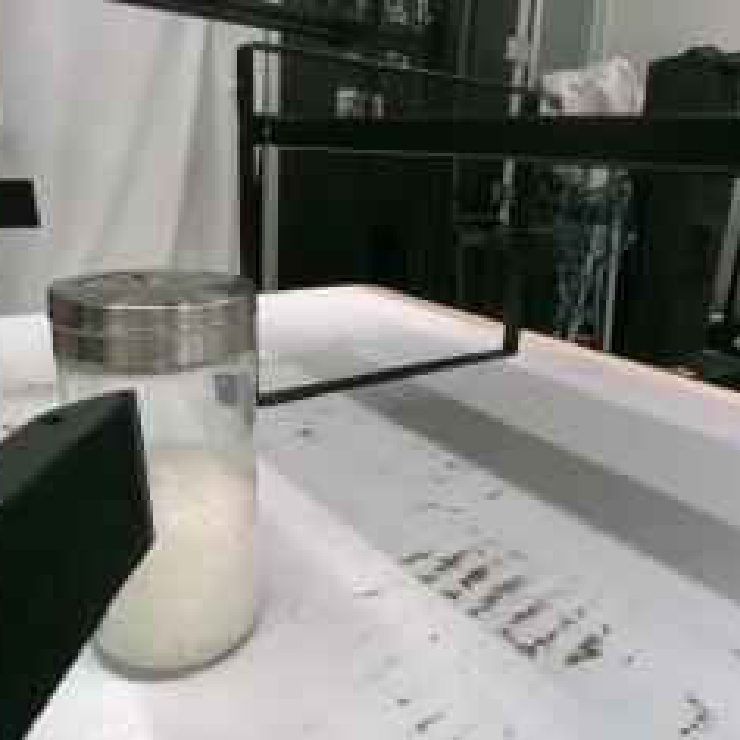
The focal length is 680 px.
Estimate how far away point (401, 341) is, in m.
0.51
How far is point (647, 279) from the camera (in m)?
2.40
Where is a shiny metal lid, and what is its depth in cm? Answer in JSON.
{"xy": [142, 320], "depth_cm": 14.6}
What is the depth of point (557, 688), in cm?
18.3
